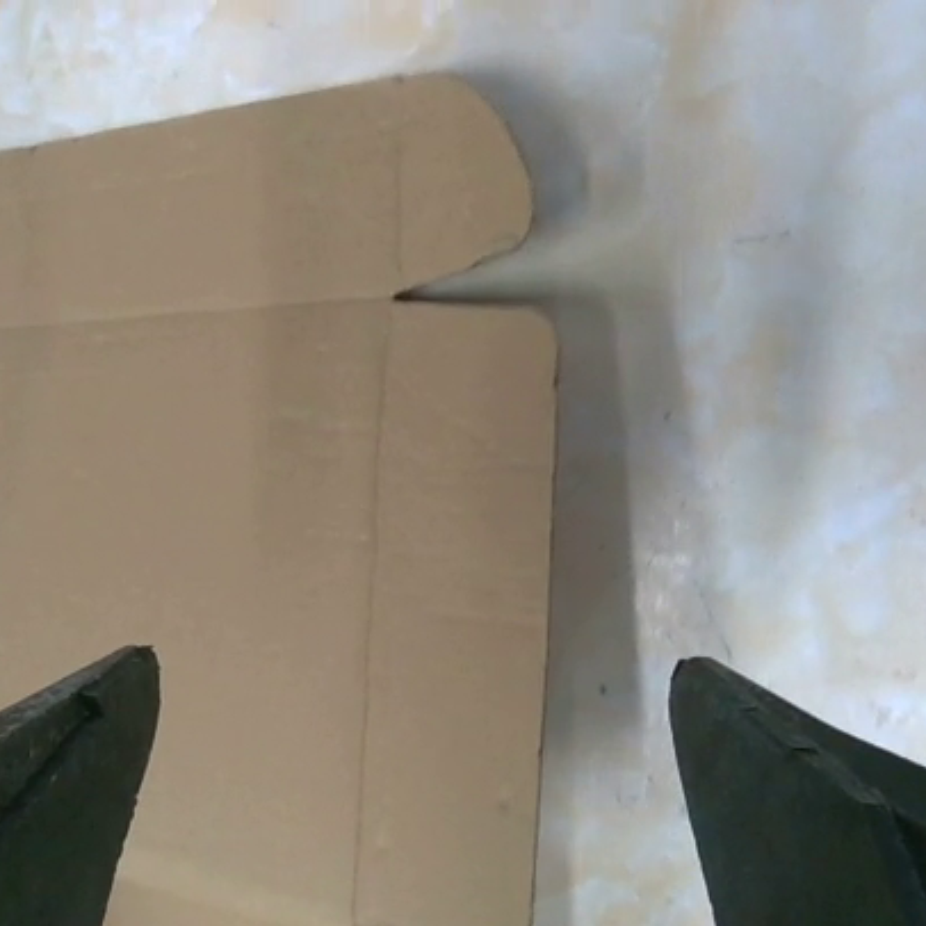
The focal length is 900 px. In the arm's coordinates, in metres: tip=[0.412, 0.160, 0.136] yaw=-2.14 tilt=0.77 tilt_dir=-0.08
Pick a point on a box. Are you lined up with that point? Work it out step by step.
Box: pixel (124, 400)
Spot straight below the gripper: (548, 572)
Offset right in the image ≈ -0.155 m
Offset up in the image ≈ 0.038 m
Image right, in the arm's axes = (cos(yaw), sin(yaw)) = (cos(-2.14), sin(-2.14)) = (-0.539, -0.842)
Image up, in the arm's axes = (-sin(yaw), cos(yaw)) = (0.842, -0.539)
Move = offset right × image right + offset up × image up = -0.155 × (-0.539, -0.842) + 0.038 × (0.842, -0.539) = (0.116, 0.110) m
Goal = tip + move = (0.412, 0.160) + (0.116, 0.110) = (0.528, 0.270) m
Length of the move = √(0.116² + 0.110²) = 0.160 m
Lined up (within 0.02 m)? 0.160 ≥ 0.02, so no
